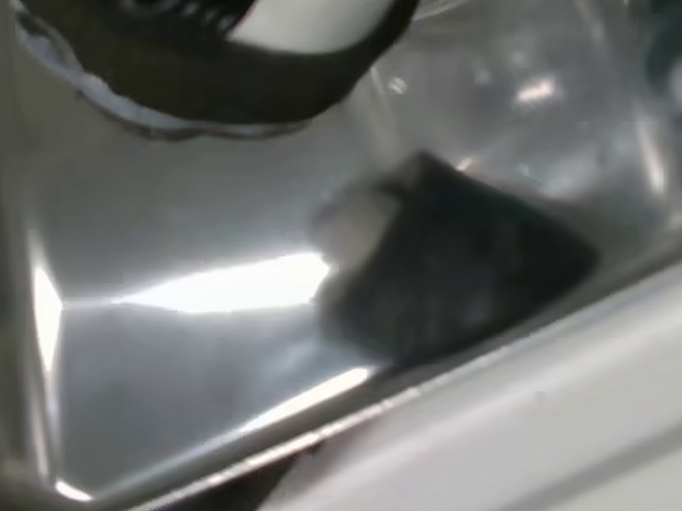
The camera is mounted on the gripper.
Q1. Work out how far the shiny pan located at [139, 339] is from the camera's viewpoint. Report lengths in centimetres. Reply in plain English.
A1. The distance from the camera to the shiny pan located at [139, 339] comes out to 13.7 cm.

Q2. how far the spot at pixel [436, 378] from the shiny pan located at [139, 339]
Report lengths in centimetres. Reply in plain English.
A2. distance from the spot at pixel [436, 378] to the shiny pan located at [139, 339] is roughly 4.3 cm

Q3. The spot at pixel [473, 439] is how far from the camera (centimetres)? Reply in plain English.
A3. Seen from the camera, the spot at pixel [473, 439] lies at a depth of 12.5 cm.

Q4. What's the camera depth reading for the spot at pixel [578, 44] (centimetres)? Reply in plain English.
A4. The distance from the camera to the spot at pixel [578, 44] is 13.0 cm.

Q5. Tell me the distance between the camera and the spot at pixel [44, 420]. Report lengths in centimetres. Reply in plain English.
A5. The depth of the spot at pixel [44, 420] is 13.5 cm.

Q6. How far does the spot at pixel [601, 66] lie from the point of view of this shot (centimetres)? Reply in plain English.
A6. The spot at pixel [601, 66] has a depth from the camera of 12.7 cm.

